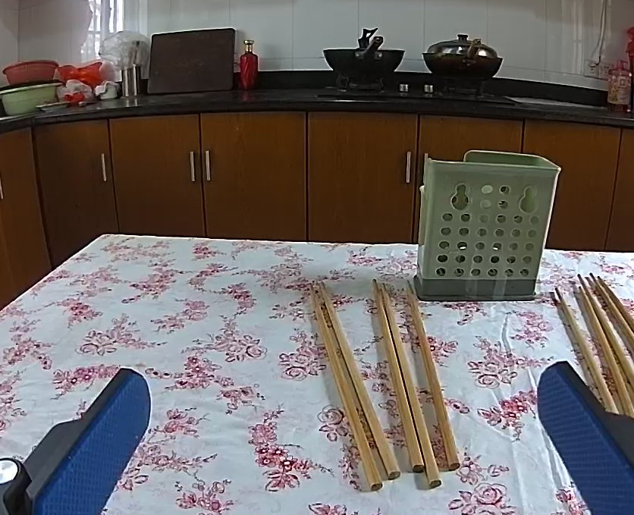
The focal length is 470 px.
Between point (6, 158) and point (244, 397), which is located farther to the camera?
point (6, 158)

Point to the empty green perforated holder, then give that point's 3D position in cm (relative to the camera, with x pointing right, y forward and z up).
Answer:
(479, 229), at (15.1, 41.8, 2.6)

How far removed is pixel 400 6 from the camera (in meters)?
1.80

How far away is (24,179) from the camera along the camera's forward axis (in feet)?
5.12

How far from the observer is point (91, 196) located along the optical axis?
1659 millimetres

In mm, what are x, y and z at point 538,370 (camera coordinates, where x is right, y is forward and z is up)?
(171, 329, -90)

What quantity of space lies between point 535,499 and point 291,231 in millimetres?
1458

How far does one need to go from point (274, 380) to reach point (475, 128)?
135.2cm

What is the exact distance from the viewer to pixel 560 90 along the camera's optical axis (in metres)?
1.86

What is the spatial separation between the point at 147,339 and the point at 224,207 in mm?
1288

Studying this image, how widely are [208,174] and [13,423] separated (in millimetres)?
1395

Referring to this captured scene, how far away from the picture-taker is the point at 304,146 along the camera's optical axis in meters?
1.52

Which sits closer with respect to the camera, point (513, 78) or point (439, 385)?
point (439, 385)

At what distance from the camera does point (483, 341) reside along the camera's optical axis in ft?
1.23

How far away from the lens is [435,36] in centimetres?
183.7

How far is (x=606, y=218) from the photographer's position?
1.51 metres

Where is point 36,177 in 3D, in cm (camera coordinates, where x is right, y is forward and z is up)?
(-114.7, 164.4, 31.2)

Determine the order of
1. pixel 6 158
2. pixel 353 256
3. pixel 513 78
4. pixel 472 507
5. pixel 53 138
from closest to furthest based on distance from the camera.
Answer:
pixel 472 507 → pixel 353 256 → pixel 6 158 → pixel 53 138 → pixel 513 78
